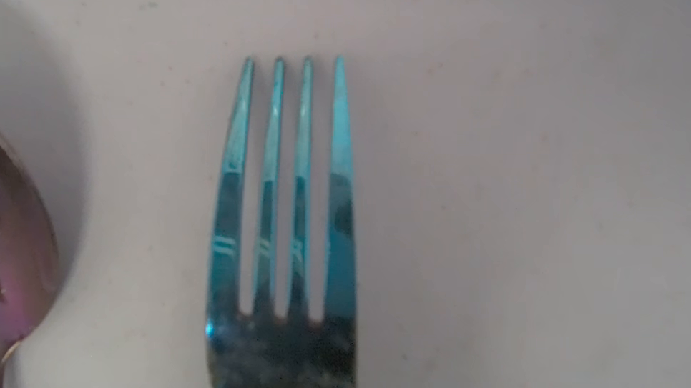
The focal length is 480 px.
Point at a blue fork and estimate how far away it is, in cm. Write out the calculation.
Pixel: (280, 359)
Edges: (206, 327), (354, 329)
Span in the image = sqrt((354 - 206)**2 + (329 - 327)**2) = 148 px
Actual span ~ 2.6 cm
Distance from the camera = focal length * actual span / span in the image = 480 * 2.6 / 148 = 8.4 cm
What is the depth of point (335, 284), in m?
0.083
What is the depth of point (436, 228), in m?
0.085
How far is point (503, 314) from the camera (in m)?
0.086
